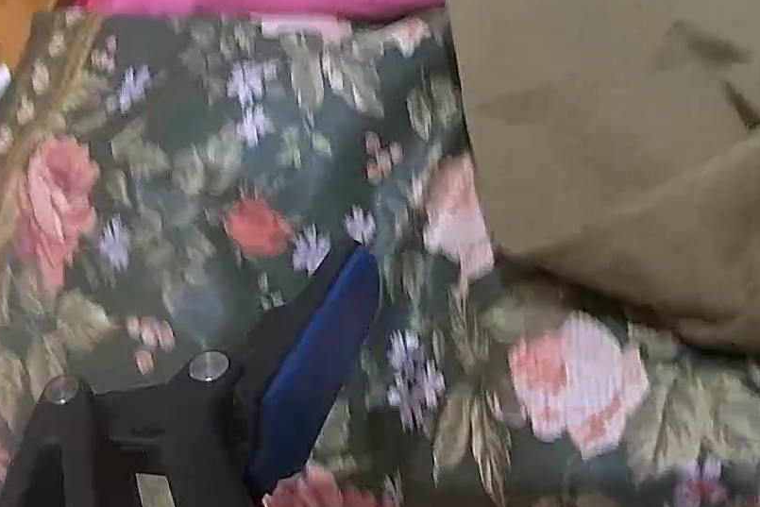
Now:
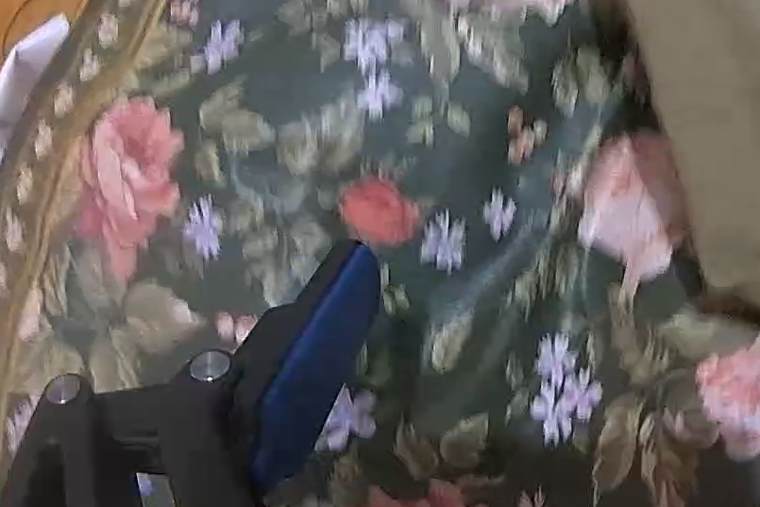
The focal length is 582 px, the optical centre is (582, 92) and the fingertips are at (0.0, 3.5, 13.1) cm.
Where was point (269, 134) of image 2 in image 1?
[165, 162]
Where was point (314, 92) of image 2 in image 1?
[202, 124]
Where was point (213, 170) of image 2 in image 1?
[122, 194]
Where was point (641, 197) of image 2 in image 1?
[474, 205]
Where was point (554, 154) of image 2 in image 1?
[408, 172]
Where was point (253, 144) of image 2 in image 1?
[153, 171]
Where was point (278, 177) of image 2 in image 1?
[173, 198]
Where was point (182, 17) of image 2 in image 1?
[101, 64]
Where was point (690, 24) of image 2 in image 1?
[495, 47]
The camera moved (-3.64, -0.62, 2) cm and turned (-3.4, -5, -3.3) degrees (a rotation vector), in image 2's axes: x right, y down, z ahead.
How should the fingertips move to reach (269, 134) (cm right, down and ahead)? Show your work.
Same point in image 1: (165, 162)
Lens distortion: too large to triangulate
Depth ≈ 15.3 cm
Right of the camera ≈ -9.2 cm
Down from the camera ≈ 1.2 cm
Offset = (right, down, depth) - fingertips = (-9.2, 1.2, 15.3) - (0.0, 3.5, 13.1) = (-9.2, -2.3, 2.2) cm
Would the fingertips close on that exact spot? no
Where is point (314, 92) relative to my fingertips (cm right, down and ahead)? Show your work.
Same point in image 1: (202, 124)
Lens distortion: too large to triangulate
Depth ≈ 16.3 cm
Right of the camera ≈ -8.1 cm
Down from the camera ≈ 0.0 cm
Offset = (right, down, depth) - fingertips = (-8.1, 0.0, 16.3) - (0.0, 3.5, 13.1) = (-8.1, -3.5, 3.2) cm
Would the fingertips close on that exact spot? no
